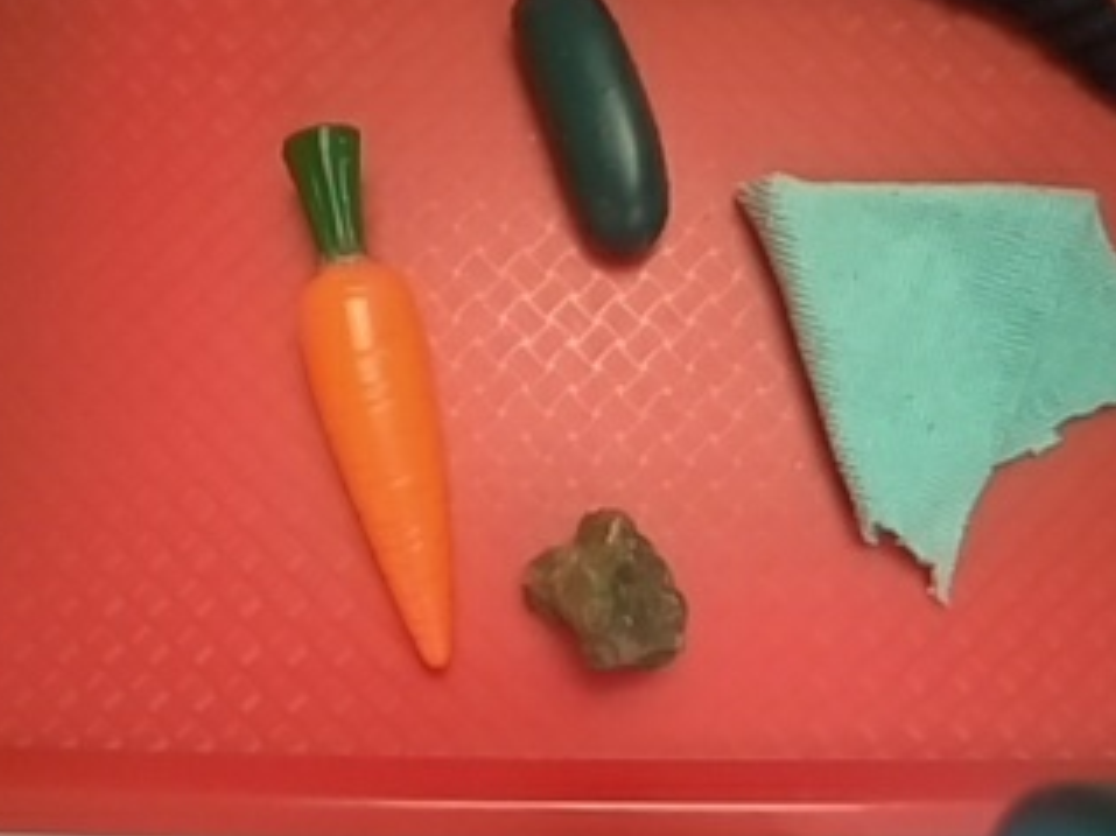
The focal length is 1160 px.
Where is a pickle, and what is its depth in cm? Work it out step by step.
Position in the image: (592, 113)
Opposite edges: (545, 134), (646, 96)
Apparent size = √((646 − 545)² + (134 − 96)²) = 108 px
Real size ≈ 2.6 cm
Distance from the camera = focal length × real size / apparent size = 1160 × 2.6 / 108 = 27.9 cm
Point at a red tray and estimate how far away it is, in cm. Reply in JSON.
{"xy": [29, 676], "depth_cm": 27.7}
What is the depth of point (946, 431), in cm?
27.5
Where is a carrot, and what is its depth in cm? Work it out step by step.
Position in the image: (379, 411)
Opposite edges: (321, 128), (428, 667)
Apparent size = √((428 − 321)² + (667 − 128)²) = 550 px
Real size ≈ 12.6 cm
Distance from the camera = focal length × real size / apparent size = 1160 × 12.6 / 550 = 26.6 cm
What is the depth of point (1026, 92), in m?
0.288
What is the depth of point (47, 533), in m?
0.278
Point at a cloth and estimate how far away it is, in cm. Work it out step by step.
Position in the image: (967, 355)
Opposite edges: (821, 409), (1110, 238)
Apparent size = √((1110 − 821)² + (409 − 238)²) = 336 px
Real size ≈ 8.3 cm
Distance from the camera = focal length × real size / apparent size = 1160 × 8.3 / 336 = 28.7 cm
